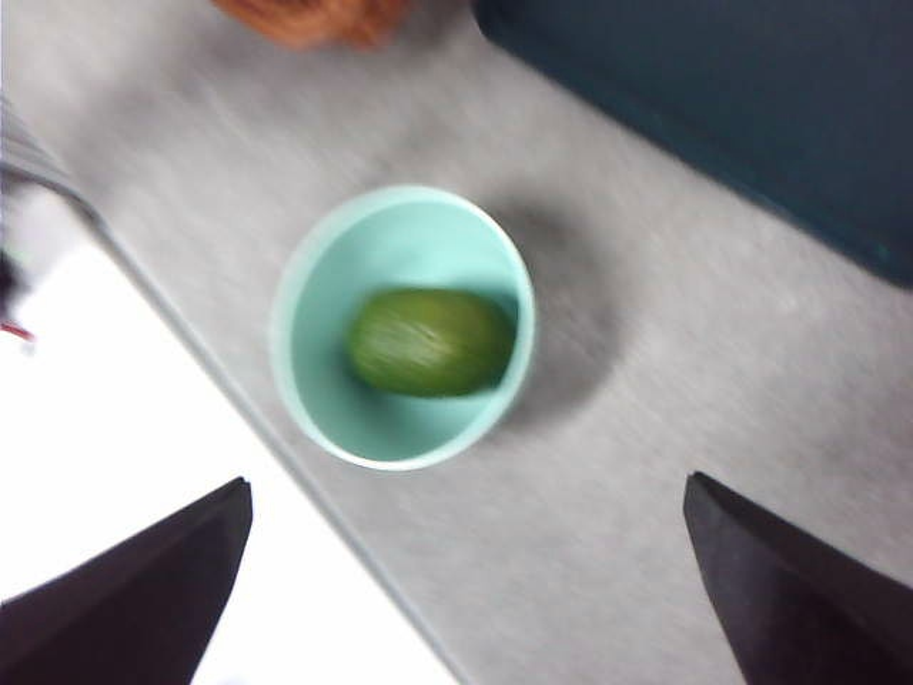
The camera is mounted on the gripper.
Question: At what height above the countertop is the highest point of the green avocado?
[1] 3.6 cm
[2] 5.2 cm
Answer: 2

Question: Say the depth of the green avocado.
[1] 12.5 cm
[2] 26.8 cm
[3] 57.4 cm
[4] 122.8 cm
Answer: 2

